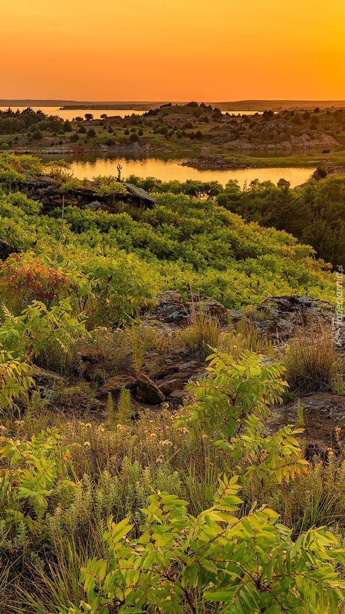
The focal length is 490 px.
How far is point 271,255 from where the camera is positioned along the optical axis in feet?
45.4

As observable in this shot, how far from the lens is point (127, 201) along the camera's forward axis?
15.2 meters

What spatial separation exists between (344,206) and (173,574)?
2043 centimetres

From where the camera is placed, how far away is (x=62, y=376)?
5152 millimetres

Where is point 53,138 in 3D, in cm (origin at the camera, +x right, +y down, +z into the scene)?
(-1239, -1746, 5147)

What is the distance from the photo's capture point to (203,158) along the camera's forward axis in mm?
43750

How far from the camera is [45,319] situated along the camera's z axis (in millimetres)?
4633

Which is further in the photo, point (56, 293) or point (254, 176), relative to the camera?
point (254, 176)

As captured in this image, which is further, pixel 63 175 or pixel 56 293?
pixel 63 175

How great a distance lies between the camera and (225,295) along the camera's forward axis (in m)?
9.52

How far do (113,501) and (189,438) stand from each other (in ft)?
2.56

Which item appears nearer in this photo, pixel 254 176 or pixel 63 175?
pixel 63 175

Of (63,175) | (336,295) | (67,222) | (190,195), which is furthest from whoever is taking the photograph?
(190,195)

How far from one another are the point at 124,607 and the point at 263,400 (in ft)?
5.36

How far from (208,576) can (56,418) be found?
8.62 ft

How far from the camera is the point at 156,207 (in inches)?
585

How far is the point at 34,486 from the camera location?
2.41 metres

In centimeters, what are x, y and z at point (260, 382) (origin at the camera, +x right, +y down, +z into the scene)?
(50, 43, 281)

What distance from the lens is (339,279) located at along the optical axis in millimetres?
12523

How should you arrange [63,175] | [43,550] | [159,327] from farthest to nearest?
[63,175]
[159,327]
[43,550]

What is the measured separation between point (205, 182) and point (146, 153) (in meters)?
28.0

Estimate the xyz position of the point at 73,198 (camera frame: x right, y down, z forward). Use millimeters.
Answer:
(-2850, -3123, 14297)

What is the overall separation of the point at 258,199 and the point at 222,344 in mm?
17272
